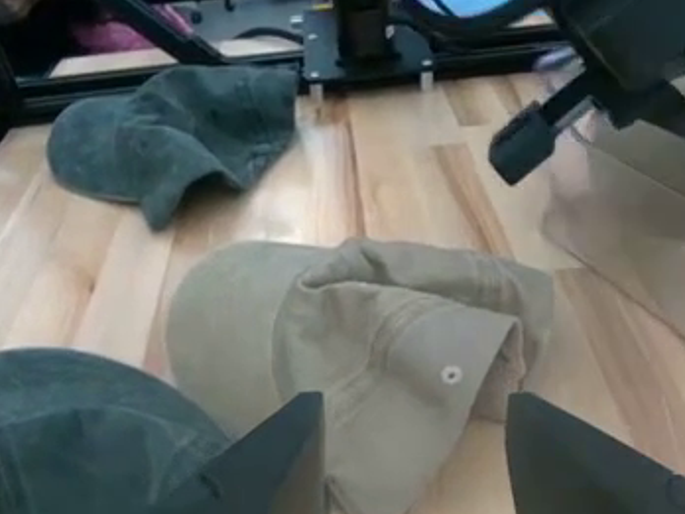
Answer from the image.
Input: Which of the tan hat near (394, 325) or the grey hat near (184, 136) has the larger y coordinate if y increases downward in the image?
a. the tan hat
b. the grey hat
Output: a
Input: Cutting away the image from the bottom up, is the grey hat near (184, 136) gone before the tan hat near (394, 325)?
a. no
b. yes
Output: a
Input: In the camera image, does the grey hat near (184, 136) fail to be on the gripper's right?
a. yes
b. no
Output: a
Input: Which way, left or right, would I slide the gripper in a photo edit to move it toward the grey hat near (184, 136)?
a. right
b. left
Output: b
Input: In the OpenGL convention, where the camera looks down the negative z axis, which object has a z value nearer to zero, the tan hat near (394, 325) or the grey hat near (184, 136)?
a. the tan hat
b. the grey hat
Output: a
